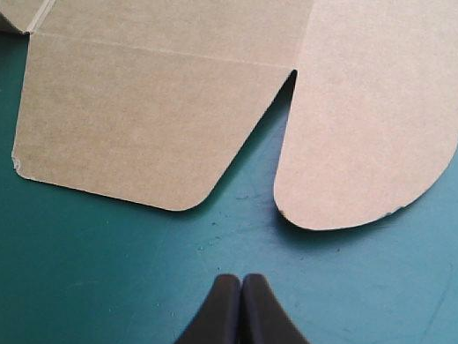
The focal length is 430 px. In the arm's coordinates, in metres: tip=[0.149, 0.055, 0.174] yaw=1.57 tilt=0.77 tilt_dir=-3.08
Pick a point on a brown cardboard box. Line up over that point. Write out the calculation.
Brown cardboard box: pixel (146, 93)
Where the gripper would land: (248, 337)
Gap right in the image ≈ -0.063 m
Gap up in the image ≈ 0.141 m
Image right, in the arm's axes = (cos(yaw), sin(yaw)) = (cos(1.57), sin(1.57)) = (0.001, 1.000)
Image up, in the arm's axes = (-sin(yaw), cos(yaw)) = (-1.000, 0.001)
Move = gap right × image right + gap up × image up = -0.063 × (0.001, 1.000) + 0.141 × (-1.000, 0.001) = (-0.141, -0.063) m
New position = tip + move = (0.149, 0.055) + (-0.141, -0.063) = (0.008, -0.008) m
Length of the move = √((-0.141)² + (-0.063)²) = 0.154 m
Lined up before moving (within 0.02 m)? 0.154 ≥ 0.02, so no
